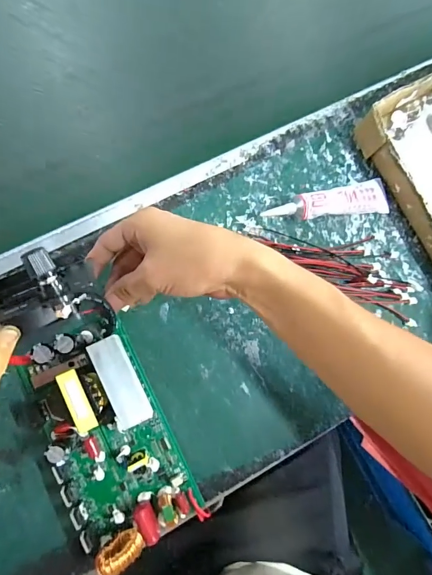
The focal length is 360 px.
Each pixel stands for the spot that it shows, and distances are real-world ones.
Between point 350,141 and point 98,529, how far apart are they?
0.444m

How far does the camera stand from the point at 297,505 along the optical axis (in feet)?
1.681

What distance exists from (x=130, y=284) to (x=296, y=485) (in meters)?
0.425

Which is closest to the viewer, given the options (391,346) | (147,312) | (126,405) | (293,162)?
(391,346)

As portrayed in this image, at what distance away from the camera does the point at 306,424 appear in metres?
0.343

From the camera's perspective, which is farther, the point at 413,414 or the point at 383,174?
the point at 383,174

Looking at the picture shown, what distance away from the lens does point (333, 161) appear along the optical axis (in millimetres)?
385

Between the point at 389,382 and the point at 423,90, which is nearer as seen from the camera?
the point at 389,382

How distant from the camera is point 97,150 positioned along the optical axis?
3.965 feet

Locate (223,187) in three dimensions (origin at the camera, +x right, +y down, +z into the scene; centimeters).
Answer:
(0.8, -10.0, 36.4)

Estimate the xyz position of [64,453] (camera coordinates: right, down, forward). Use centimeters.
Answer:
(-11.6, 12.7, 27.0)

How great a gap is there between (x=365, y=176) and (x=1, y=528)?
475 millimetres

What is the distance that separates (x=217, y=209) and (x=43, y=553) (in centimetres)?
34.3

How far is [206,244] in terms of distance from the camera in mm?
244

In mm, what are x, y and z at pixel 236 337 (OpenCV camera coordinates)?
(19, 48, 344)

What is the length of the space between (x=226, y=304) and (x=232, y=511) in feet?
1.159

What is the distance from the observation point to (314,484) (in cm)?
51.8

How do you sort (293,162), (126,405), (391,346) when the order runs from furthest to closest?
(293,162), (126,405), (391,346)

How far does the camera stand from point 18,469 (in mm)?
305

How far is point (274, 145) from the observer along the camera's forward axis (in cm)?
37.9

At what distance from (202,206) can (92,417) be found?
215 mm

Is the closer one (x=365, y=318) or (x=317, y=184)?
(x=365, y=318)

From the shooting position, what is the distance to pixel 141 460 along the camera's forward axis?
30.2 cm
